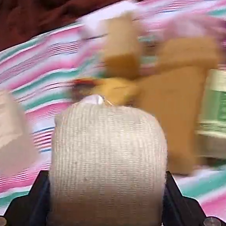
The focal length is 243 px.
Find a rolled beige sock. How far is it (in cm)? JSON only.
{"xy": [107, 175], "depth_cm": 9.8}
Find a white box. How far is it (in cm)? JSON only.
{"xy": [1, 132], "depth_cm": 24.2}
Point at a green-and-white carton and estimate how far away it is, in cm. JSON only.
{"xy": [223, 109], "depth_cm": 17.3}
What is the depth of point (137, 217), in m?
0.095
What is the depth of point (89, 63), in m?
0.350
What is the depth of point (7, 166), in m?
0.247
